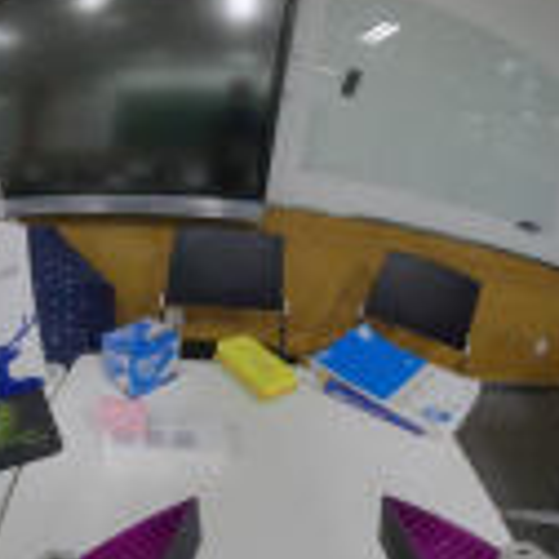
the whiteboard at [463, 95]–the white table at [263, 485] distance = 1.8 meters.
the blue book at [374, 374]–the blue box at [135, 366] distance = 0.4 meters.
the large screen at [108, 86]–the spot at pixel [210, 237] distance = 0.7 meters.
the spot at pixel [326, 99]–the spot at pixel [312, 405] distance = 1.3 meters.
the spot at pixel [6, 321]–the spot at pixel [503, 485] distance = 2.0 meters.
the spot at pixel [450, 95]–the spot at pixel [481, 219] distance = 0.7 meters.
camera depth of the spot at pixel [312, 405] = 0.7 meters.
the whiteboard at [463, 95] depth estimate = 1.5 meters.
